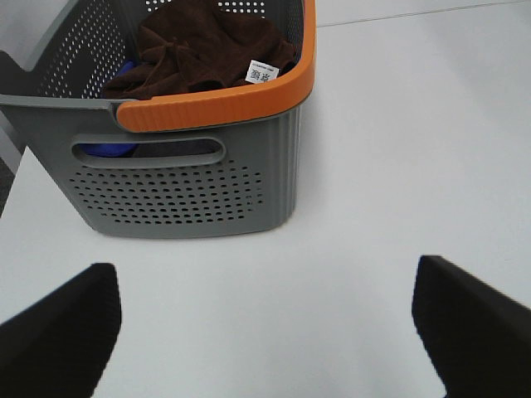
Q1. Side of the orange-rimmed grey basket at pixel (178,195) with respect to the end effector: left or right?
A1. Left

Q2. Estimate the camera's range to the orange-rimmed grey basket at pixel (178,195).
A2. Roughly 37.5 centimetres

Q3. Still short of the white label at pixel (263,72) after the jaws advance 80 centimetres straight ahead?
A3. Nope

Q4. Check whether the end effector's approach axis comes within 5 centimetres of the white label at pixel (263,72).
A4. Yep

